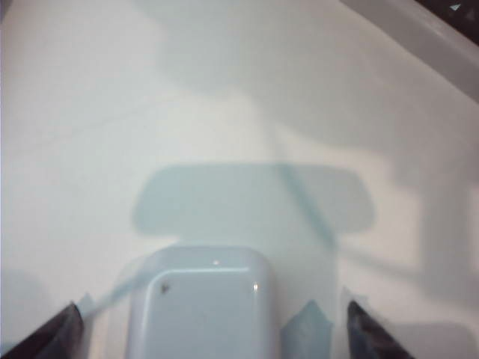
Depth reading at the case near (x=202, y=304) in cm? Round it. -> 10
